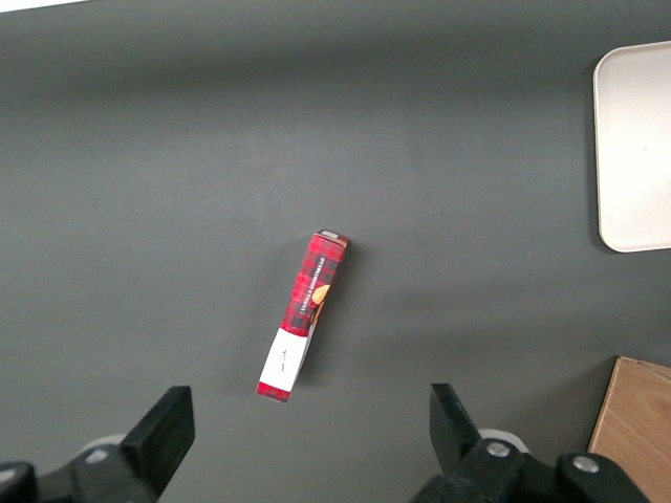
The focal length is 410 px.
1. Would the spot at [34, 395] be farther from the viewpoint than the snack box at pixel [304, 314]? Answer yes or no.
Yes
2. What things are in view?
Red and white box, pale tray, wooden object, black gripper fingers
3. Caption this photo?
A slim red plaid and white box lies on a grey surface in front of a black robot gripper.
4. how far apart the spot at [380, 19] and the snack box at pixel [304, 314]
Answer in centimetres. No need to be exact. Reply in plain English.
39 centimeters or so.
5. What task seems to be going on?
Possibly reaching to pick up a small box
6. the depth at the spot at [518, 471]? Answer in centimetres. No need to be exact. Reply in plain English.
The camera is 9 centimeters from the spot at [518, 471].
